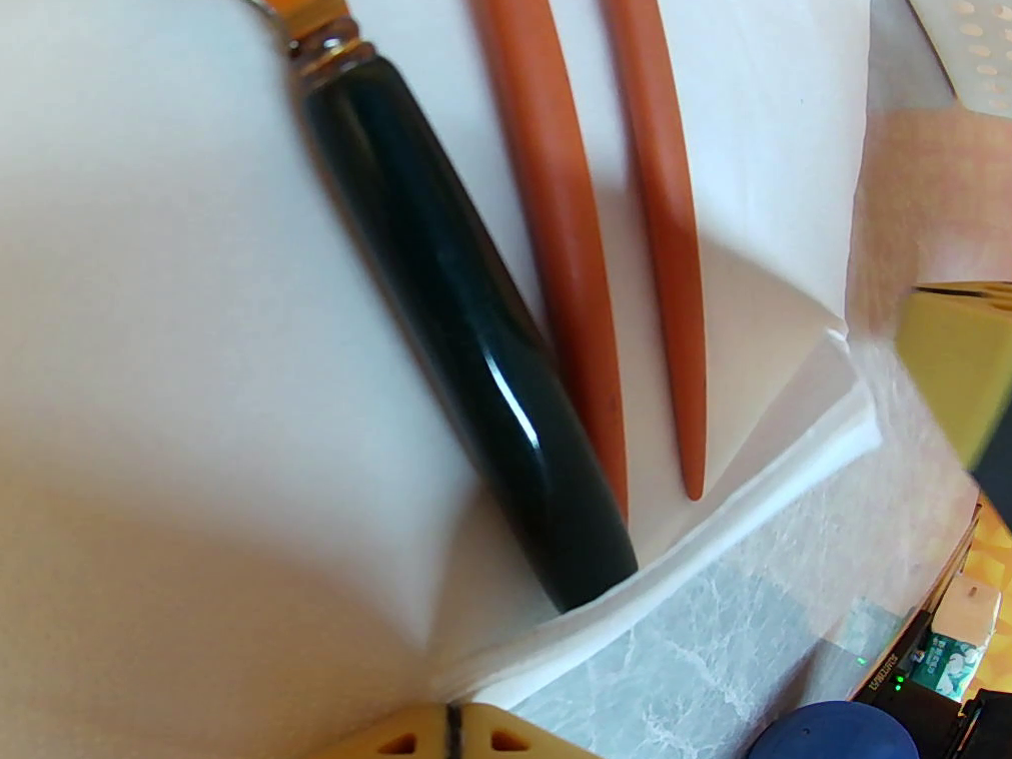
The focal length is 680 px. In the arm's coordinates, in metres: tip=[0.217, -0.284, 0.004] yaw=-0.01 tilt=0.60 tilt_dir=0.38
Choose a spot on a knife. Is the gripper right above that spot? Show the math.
Knife: pixel (437, 281)
Spot straight below the gripper: (398, 698)
Offset right in the image ≈ -0.004 m
Offset up in the image ≈ 0.061 m
Image right, in the arm's axes = (cos(yaw), sin(yaw)) = (cos(-0.01), sin(-0.01)) = (1.000, -0.010)
Image up, in the arm's axes = (-sin(yaw), cos(yaw)) = (0.010, 1.000)
Move = offset right × image right + offset up × image up = -0.004 × (1.000, -0.010) + 0.061 × (0.010, 1.000) = (-0.003, 0.061) m
Goal = tip + move = (0.217, -0.284) + (-0.003, 0.061) = (0.214, -0.223) m
Length of the move = √((-0.003)² + 0.061²) = 0.061 m
Lined up (within 0.02 m)? 0.061 ≥ 0.02, so no
